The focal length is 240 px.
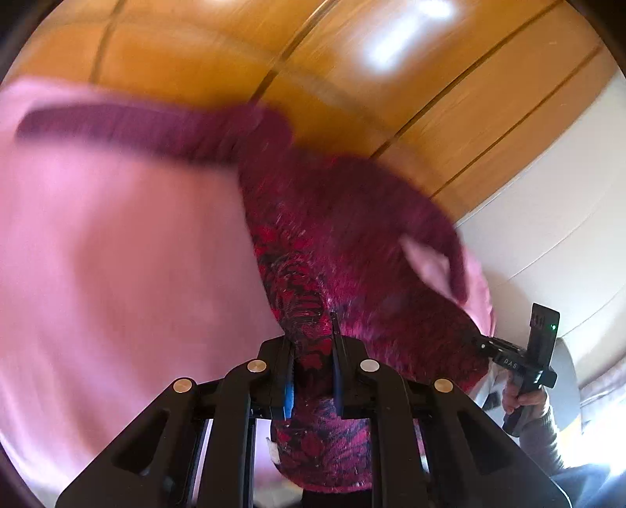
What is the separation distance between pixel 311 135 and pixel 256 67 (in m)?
0.219

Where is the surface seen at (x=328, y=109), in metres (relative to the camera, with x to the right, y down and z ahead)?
(0.037, -0.346, 0.464)

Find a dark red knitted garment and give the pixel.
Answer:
(352, 242)

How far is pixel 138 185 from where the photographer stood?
0.623 ft

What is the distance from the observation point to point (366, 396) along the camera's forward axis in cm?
6.8

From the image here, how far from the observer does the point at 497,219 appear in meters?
1.018

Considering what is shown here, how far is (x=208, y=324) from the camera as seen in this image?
0.176 m

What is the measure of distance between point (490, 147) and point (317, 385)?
3.302 ft

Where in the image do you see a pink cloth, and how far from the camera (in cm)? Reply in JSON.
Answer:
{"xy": [117, 254], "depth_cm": 15.0}

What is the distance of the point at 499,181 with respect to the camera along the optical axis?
0.862 meters

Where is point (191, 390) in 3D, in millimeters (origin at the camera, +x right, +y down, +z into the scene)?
(-38, 40, 61)

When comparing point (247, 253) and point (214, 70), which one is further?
point (214, 70)

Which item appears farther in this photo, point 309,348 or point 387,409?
point 309,348

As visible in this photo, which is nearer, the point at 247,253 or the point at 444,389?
the point at 444,389

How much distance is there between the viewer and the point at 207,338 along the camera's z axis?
0.557ft

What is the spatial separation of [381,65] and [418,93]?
136mm

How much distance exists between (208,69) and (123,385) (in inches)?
19.32

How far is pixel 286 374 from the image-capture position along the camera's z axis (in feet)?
0.248

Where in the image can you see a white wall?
(548,215)

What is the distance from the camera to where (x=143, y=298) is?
15.1 cm
